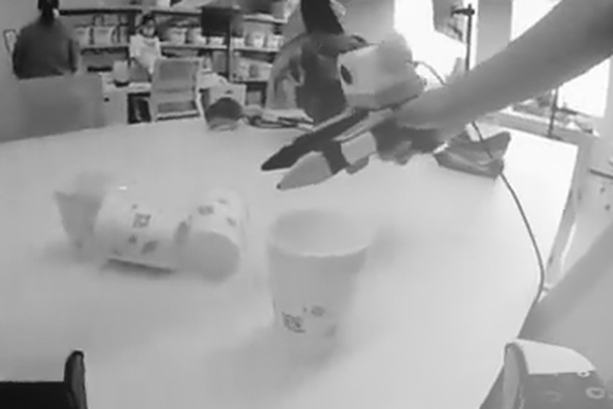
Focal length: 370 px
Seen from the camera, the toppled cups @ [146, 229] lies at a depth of 33.3 cm.
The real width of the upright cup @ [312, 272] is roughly 6.0 cm.
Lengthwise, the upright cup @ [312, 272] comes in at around 9.3 cm.
